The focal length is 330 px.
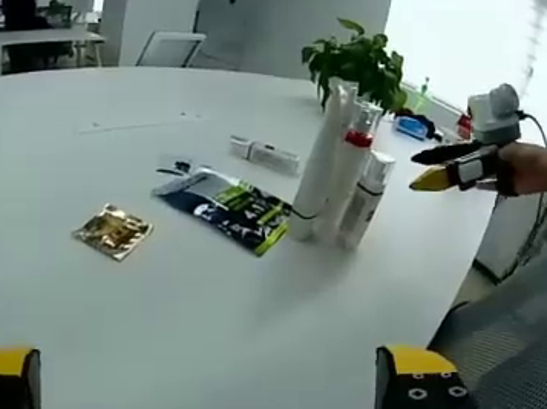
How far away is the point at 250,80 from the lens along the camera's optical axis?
1.294 meters

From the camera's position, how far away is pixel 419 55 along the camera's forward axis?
7.136 ft

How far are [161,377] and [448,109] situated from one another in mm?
2528

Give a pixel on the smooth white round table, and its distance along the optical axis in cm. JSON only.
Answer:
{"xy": [63, 299], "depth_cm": 21.5}

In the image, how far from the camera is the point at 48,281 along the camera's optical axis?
8.77 inches

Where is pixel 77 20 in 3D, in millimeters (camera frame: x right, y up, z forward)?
(-2487, 2524, 3225)

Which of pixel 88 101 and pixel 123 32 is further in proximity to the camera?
pixel 123 32

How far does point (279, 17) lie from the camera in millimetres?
2818

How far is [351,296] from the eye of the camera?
1.076ft

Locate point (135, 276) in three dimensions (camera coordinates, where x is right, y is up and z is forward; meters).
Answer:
(-0.121, -0.065, 0.265)

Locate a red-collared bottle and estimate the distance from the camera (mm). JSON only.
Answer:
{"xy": [357, 153], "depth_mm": 371}

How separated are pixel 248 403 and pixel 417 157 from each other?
410mm

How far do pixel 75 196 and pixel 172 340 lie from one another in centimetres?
22.3

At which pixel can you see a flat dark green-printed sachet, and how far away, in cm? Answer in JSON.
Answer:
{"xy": [229, 209], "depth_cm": 39.4}

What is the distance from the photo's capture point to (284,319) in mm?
277

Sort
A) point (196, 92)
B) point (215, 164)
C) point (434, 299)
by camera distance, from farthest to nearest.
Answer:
point (196, 92) → point (215, 164) → point (434, 299)

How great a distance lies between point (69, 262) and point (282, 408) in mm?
222

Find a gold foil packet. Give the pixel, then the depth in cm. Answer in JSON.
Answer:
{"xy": [114, 232], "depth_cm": 30.2}

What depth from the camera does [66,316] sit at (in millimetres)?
203

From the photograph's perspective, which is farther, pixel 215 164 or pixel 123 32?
pixel 123 32

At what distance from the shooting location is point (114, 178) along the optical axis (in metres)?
0.389
